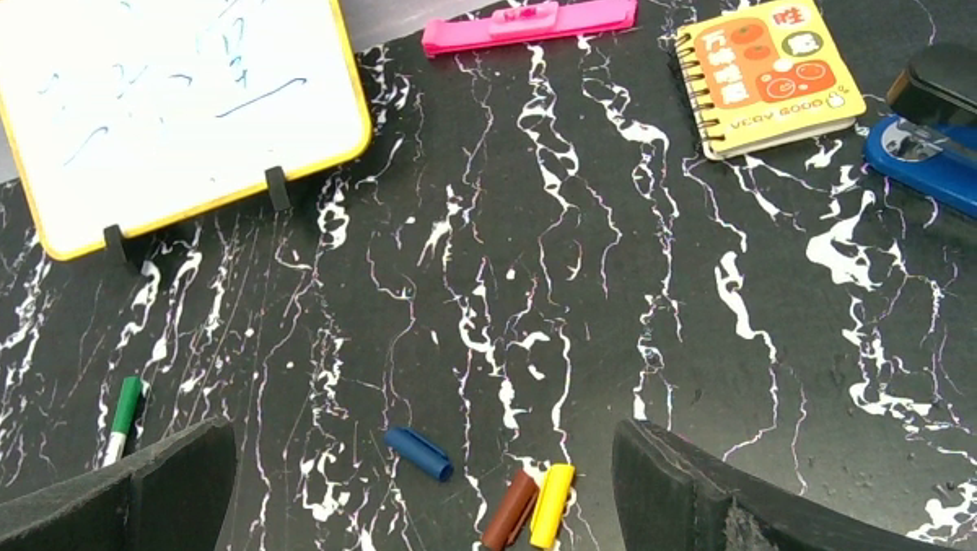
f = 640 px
Question: Suppose the robot picks up the green cap near <132, 385>, then the spiral notebook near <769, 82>. Which way does its hand move between the picks, left or right?
A) right B) left
Answer: A

Question: Suppose a toy car drives from the spiral notebook straight to the photo's right side. Does it have to cross the middle of the photo?
A) no B) yes
Answer: A

Question: If you subtract the horizontal image position of the green cap near <132, 385> from that of the blue stapler, measured from the left edge, is the result positive?
A) no B) yes
Answer: B

Question: If a tool sits on the right side of the blue stapler in the camera's view and pushes it sideways, will the blue stapler move away from the gripper?
A) no B) yes
Answer: A

